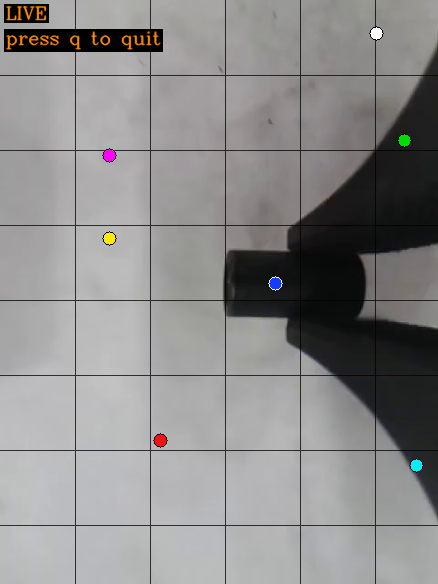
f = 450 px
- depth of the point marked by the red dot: 15.1 cm.
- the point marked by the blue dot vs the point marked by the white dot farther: The point marked by the white dot.
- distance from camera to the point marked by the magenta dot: 17.0 cm.
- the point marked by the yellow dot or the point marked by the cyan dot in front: The point marked by the cyan dot.
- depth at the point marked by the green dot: 6.8 cm.
